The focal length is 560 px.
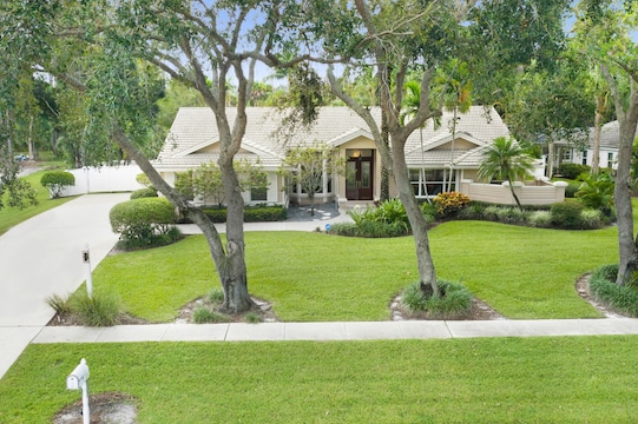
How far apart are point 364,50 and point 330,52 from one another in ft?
2.50

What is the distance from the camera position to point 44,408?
25.4 ft

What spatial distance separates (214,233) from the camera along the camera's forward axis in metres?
11.4

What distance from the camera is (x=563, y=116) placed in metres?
12.4

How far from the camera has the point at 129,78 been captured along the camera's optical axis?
801cm

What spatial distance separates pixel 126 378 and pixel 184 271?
6.02 metres

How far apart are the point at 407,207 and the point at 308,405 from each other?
17.5 feet

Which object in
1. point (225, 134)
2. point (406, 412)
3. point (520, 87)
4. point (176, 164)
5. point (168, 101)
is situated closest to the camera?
point (406, 412)

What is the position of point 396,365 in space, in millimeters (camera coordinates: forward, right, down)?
(8955, 1248, 2469)

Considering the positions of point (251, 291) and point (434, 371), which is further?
point (251, 291)

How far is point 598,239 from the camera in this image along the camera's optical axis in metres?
17.9

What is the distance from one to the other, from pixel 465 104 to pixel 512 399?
14.0 metres

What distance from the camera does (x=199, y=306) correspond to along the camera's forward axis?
1176 centimetres

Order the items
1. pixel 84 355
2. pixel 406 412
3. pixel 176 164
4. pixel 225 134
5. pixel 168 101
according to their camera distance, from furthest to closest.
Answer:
pixel 168 101 → pixel 176 164 → pixel 225 134 → pixel 84 355 → pixel 406 412

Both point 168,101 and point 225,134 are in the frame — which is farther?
point 168,101

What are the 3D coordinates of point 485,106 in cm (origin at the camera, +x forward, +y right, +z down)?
(1287, 379, -240)

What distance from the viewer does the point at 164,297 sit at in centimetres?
1246

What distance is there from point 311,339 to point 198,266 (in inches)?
227

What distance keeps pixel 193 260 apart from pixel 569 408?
1045 centimetres

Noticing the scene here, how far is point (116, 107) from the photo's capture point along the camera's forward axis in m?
7.77

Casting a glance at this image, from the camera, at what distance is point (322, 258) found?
15.6 m

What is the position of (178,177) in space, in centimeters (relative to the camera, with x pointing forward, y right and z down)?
(2109, -525, -130)
